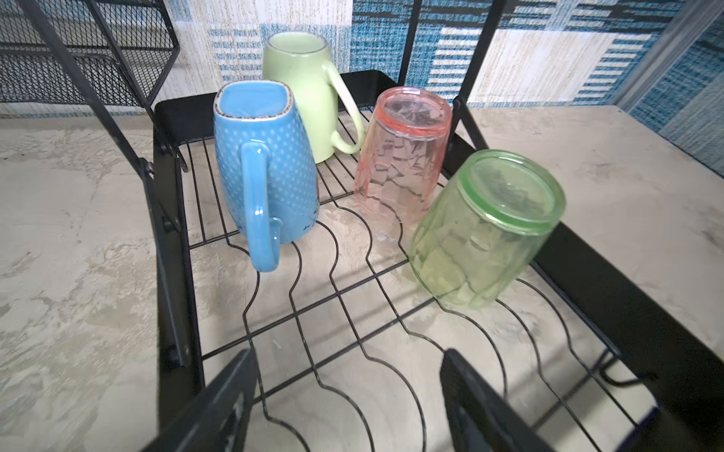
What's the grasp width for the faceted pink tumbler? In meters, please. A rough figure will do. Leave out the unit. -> 0.07
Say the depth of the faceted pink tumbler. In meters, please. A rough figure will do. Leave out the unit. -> 0.19
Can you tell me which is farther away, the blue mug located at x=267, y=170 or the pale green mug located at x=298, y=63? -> pale green mug
